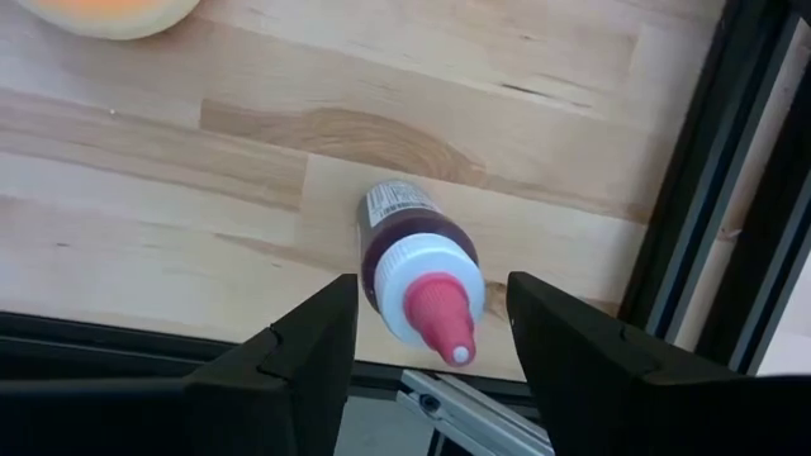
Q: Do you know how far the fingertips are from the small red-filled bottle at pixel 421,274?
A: 1.0cm from the fingertips.
